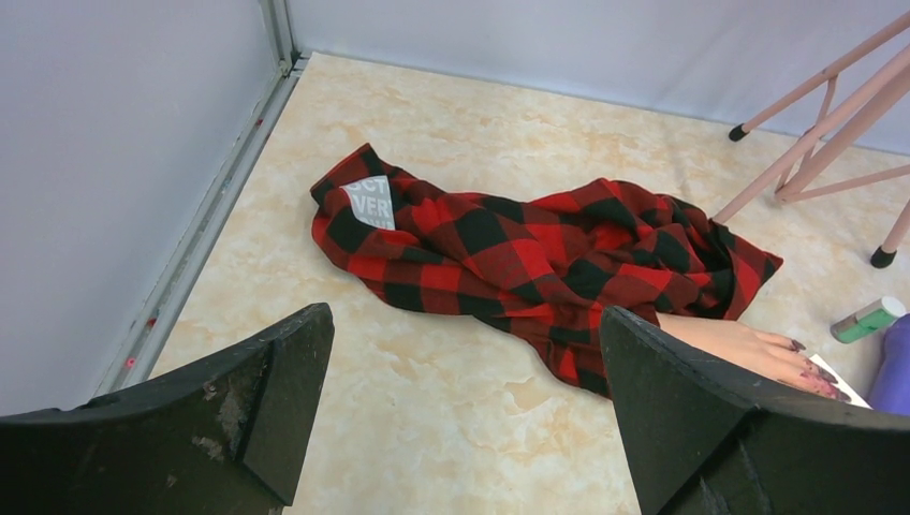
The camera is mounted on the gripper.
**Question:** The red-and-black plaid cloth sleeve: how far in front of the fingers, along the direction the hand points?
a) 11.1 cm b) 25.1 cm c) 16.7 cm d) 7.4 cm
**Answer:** c)

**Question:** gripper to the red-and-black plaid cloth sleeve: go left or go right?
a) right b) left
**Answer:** a)

